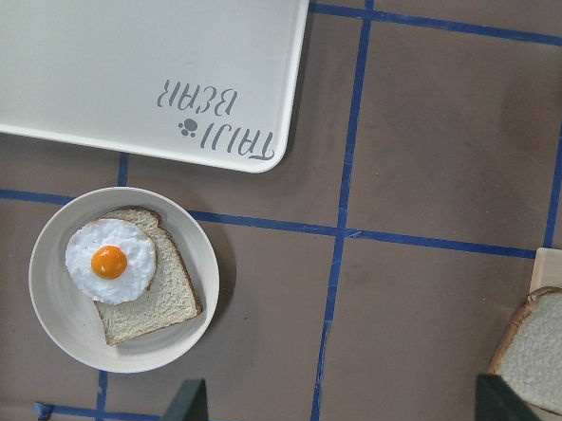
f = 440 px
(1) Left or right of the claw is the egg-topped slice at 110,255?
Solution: left
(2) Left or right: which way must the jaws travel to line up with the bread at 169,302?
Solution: left
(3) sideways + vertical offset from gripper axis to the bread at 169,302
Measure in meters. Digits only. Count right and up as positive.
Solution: [-0.161, -0.053]
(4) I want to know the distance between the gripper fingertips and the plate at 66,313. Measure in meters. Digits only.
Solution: 0.426
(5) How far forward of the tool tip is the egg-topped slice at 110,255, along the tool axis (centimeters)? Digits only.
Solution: 29.8
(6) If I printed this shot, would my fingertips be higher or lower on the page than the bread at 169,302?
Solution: lower
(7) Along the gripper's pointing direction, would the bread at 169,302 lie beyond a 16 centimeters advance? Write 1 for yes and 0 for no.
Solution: 1
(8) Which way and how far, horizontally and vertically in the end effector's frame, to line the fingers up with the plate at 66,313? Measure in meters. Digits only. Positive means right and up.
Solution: [-0.276, -0.066]
